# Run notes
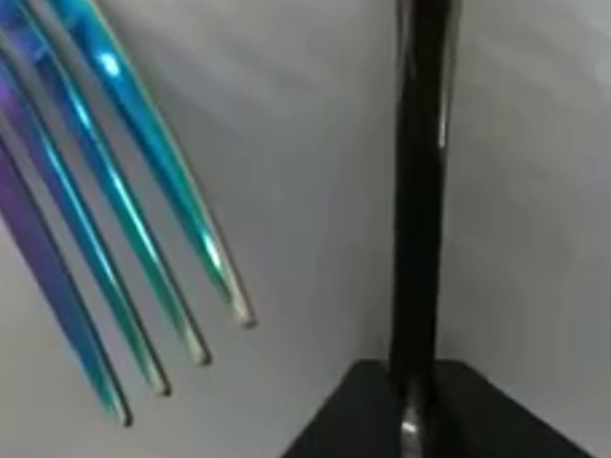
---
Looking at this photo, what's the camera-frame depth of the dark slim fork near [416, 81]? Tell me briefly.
Its depth is about 94 mm.
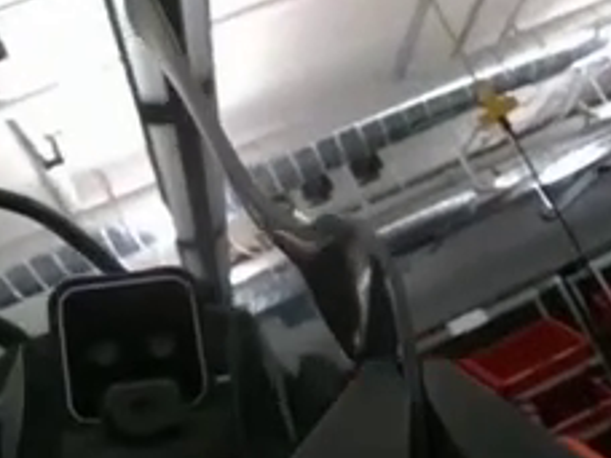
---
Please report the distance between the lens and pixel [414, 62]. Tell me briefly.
Around 4453 mm.
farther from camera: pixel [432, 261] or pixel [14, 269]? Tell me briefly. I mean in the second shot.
Pixel [432, 261] lies farther out.
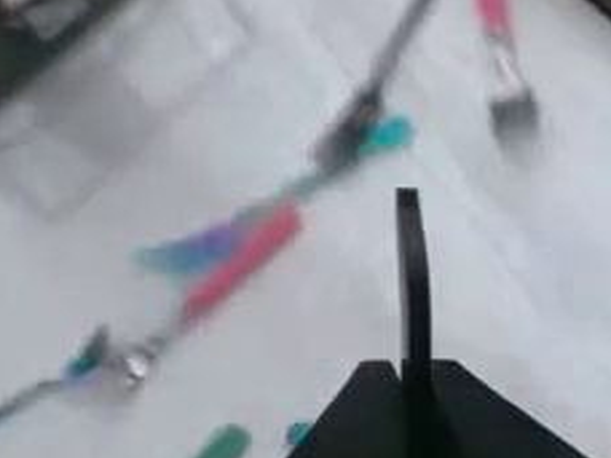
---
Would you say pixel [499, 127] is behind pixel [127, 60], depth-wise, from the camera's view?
Nope.
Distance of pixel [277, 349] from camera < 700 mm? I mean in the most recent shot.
Yep.
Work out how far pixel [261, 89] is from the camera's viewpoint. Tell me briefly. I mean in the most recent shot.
645 mm, roughly.
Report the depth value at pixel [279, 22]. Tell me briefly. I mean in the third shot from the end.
Around 94 mm.
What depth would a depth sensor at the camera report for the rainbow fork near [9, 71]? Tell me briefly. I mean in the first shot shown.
About 99 mm from the camera.
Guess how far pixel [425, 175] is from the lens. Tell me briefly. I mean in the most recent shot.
546 mm, roughly.
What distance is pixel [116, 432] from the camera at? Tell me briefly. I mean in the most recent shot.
About 565 mm from the camera.
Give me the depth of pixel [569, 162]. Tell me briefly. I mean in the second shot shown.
Somewhere near 5081 mm.
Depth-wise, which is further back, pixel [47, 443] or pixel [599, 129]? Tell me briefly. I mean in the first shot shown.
Probably pixel [47, 443].
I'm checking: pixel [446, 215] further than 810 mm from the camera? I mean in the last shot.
Nope.
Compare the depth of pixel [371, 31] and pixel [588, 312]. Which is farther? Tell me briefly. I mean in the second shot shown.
That would be pixel [588, 312].
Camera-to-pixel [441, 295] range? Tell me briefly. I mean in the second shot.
About 4916 mm.
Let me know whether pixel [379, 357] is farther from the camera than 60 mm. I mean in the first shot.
Yep.
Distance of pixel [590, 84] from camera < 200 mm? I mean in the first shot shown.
Yep.
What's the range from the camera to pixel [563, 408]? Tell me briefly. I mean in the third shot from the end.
103 mm, roughly.
